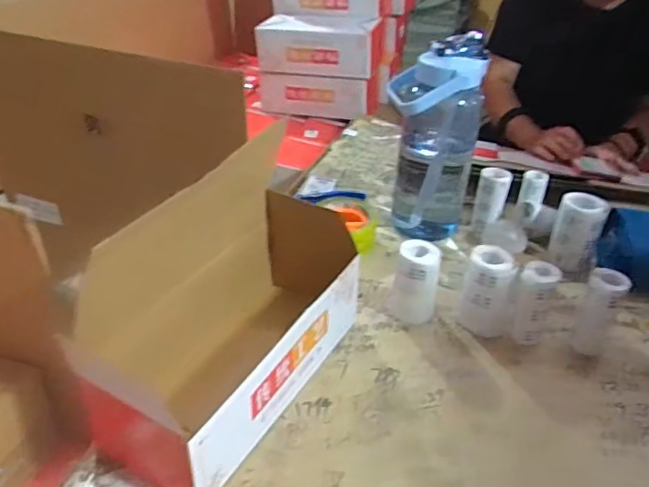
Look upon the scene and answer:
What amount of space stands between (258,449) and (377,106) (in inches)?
51.17

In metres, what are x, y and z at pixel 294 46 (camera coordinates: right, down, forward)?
(-0.079, -0.524, 1.446)

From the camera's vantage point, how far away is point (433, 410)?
593 millimetres

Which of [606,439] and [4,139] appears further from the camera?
[4,139]

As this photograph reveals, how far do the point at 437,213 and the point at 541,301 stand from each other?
0.27 metres

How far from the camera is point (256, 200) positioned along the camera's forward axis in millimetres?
649

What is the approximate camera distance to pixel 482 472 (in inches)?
21.32

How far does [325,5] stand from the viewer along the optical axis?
5.039 ft

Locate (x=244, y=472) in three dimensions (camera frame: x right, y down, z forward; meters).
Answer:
(-0.075, 0.216, 0.515)

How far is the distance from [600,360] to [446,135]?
370mm

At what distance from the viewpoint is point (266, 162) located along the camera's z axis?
24.94 inches

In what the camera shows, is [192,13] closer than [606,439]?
No

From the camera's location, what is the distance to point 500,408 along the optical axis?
1.966ft

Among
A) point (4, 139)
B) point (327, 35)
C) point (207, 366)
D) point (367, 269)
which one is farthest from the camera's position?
point (327, 35)

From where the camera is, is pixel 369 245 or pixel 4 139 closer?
pixel 369 245

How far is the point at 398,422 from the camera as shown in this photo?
577 millimetres

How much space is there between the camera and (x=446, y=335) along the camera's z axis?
2.253 ft

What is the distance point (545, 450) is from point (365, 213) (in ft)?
1.40

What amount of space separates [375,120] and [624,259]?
0.76m

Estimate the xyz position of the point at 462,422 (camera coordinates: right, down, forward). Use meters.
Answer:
(0.147, 0.192, 0.584)

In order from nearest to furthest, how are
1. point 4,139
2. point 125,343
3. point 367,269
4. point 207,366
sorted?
point 125,343
point 207,366
point 367,269
point 4,139

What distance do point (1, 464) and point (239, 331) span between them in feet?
0.88

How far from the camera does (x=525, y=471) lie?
1.798ft
